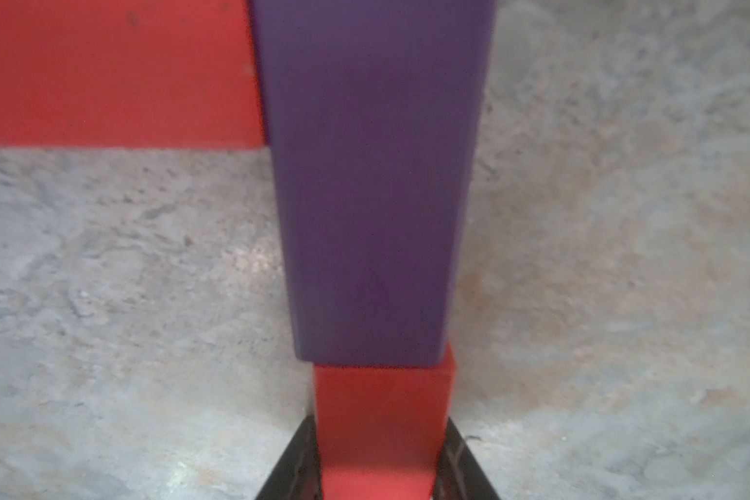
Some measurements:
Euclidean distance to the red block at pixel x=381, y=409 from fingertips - 28 mm
